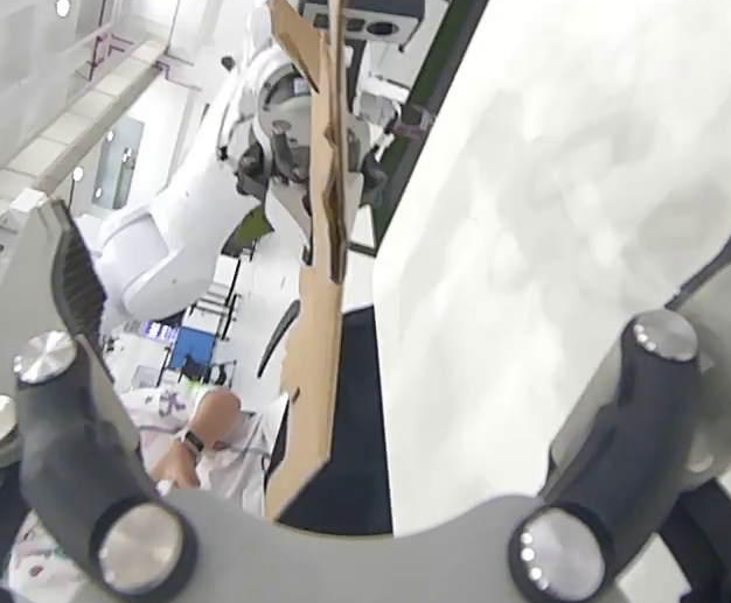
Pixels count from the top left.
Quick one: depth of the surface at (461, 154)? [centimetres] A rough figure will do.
Approximately 56 cm
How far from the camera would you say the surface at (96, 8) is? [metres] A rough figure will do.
Approximately 5.34 m
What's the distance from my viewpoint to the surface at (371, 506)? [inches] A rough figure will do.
Approximately 35 in
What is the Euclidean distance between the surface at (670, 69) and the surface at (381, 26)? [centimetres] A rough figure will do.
Approximately 17 cm
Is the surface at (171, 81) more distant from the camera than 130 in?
Yes
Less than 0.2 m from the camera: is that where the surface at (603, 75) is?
No
